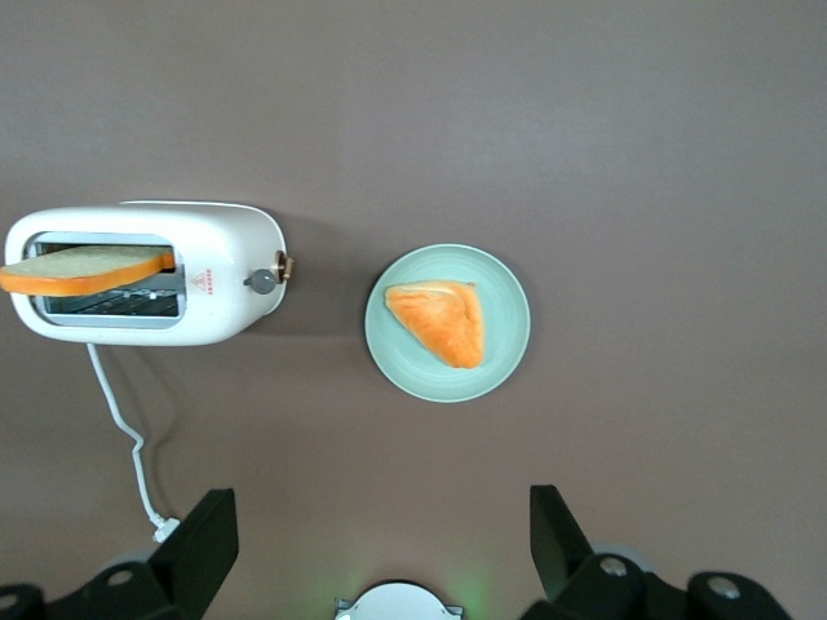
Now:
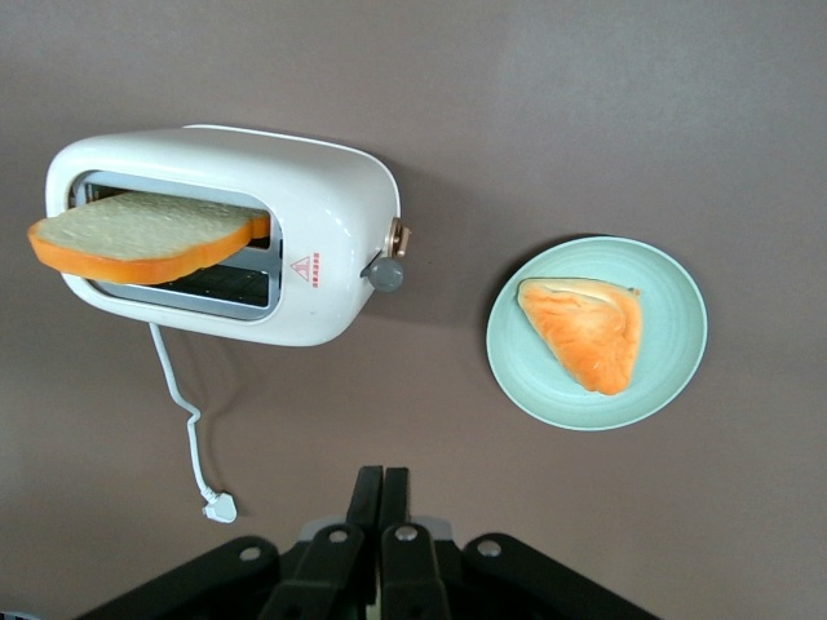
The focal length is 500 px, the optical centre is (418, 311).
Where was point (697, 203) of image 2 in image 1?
[500, 213]
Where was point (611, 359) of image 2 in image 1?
[461, 337]
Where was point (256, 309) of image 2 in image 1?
[169, 319]
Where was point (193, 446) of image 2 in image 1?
[139, 474]
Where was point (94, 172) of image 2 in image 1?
[43, 233]
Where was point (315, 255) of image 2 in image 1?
[208, 271]
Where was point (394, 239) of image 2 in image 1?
[279, 266]
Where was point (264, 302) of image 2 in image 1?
[176, 314]
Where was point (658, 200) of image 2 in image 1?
[473, 215]
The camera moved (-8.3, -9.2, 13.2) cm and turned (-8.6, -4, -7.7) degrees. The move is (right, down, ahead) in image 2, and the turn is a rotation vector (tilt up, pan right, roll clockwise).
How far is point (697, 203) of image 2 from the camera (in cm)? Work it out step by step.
Match in image 1: (500, 213)
Lens distortion: small
With the camera's turn undone = (500, 213) rotated by (8.6, 4, 7.7) degrees = (559, 145)
Shift in x = 559 - 697 = -138 px
Pixels from centre = 559 - 418 = 141 px
Depth = (focal length · move right - pixels from centre · move ahead) / shift = (500 · (-8.3) - 141 · 13.2) / (-138) = (-4150 - 1861.2) / (-138) = -6011.2 / (-138) = 43.6 cm
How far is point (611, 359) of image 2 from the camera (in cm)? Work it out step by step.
Match in image 1: (461, 337)
Lens distortion: small
With the camera's turn undone = (461, 337) rotated by (8.6, 4, 7.7) degrees = (498, 270)
Shift in x = 498 - 611 = -113 px
Pixels from centre = 498 - 418 = 80 px
Depth = (focal length · move right - pixels from centre · move ahead) / shift = (500 · (-8.3) - 80 · 13.2) / (-113) = (-4150 - 1056) / (-113) = -5206 / (-113) = 46.1 cm
